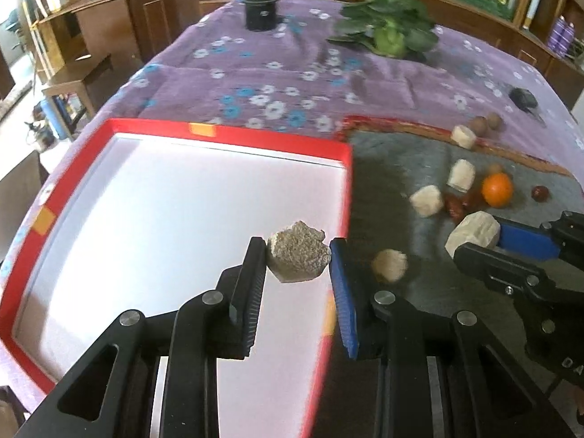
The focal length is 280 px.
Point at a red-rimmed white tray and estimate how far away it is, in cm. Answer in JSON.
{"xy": [228, 137], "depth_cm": 24.3}
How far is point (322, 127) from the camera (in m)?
0.283
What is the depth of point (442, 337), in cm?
6.2
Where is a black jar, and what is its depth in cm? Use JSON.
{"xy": [260, 11], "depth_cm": 42.1}
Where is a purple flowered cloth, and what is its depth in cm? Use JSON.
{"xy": [300, 85], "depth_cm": 33.6}
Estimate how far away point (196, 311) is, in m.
0.071
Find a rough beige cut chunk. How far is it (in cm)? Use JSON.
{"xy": [298, 256], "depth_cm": 11.1}
